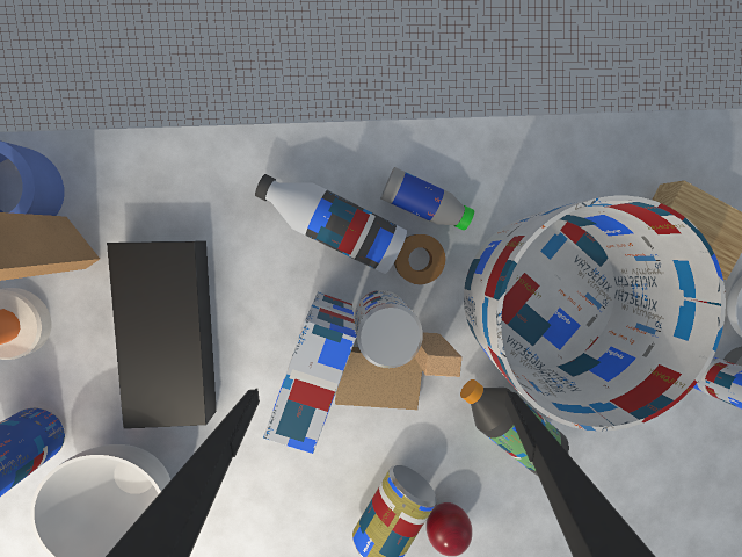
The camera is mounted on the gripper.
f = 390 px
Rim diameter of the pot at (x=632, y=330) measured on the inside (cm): 23.8
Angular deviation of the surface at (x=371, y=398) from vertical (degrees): 90
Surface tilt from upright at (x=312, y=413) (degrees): 90
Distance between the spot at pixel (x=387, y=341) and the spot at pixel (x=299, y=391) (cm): 11.4
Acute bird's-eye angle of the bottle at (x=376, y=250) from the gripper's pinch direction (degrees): 26
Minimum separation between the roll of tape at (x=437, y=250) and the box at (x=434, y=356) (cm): 6.9
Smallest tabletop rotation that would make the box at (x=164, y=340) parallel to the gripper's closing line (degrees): 89
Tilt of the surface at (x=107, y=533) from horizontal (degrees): 58
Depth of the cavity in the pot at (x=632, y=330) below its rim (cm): 14.5
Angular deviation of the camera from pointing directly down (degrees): 8
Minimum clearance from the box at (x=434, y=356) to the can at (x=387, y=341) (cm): 1.1
